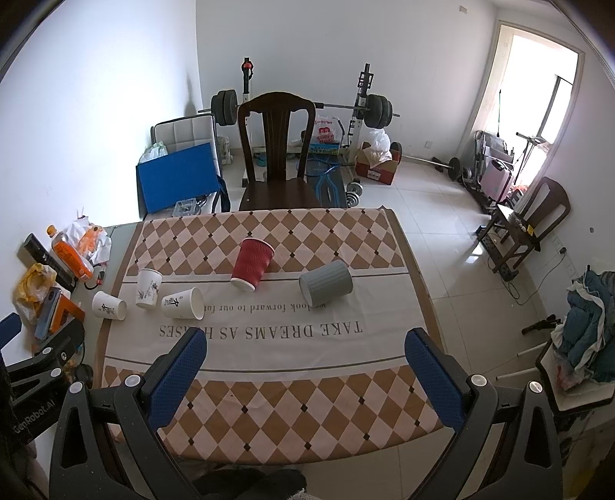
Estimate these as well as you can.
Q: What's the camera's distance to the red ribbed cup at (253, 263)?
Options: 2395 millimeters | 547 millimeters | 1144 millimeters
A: 547 millimeters
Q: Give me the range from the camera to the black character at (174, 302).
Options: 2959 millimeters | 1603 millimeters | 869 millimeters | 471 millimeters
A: 471 millimeters
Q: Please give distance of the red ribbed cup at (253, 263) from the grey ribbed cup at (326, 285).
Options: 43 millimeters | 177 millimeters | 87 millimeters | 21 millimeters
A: 177 millimeters
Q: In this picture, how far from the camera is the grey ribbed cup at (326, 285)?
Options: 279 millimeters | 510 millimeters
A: 510 millimeters
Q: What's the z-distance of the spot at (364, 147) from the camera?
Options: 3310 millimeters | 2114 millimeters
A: 2114 millimeters
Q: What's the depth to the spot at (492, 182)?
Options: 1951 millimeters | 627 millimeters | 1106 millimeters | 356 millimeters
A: 1951 millimeters
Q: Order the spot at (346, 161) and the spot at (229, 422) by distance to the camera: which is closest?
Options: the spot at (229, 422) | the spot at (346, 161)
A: the spot at (229, 422)
